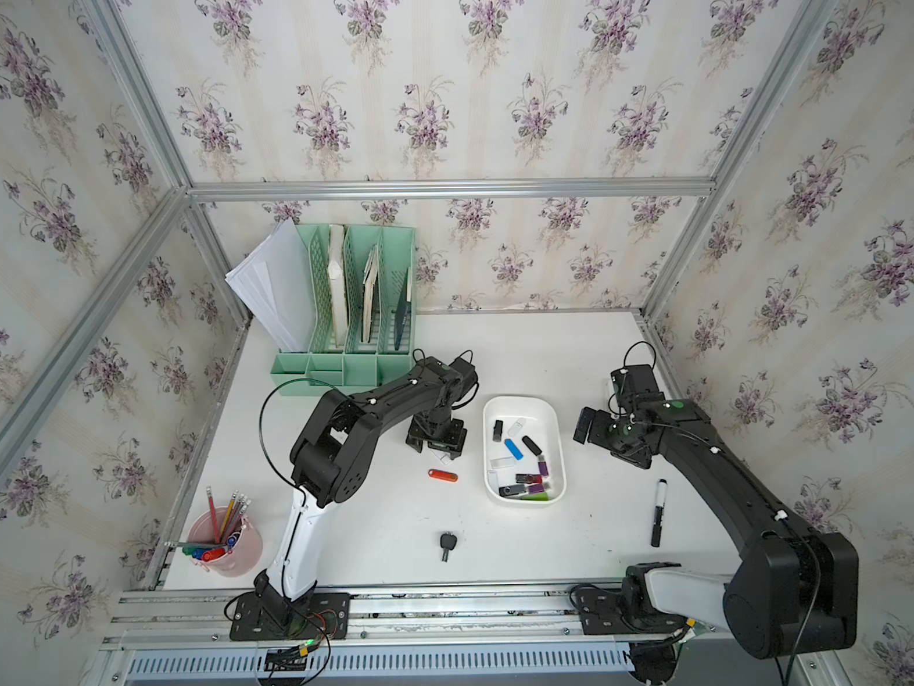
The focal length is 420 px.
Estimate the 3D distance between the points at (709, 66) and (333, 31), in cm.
71.3
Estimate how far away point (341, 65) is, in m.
0.81
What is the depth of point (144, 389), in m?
0.86
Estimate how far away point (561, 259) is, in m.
1.16
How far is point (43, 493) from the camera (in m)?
0.63
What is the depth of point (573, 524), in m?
0.86
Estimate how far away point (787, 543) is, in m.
0.42
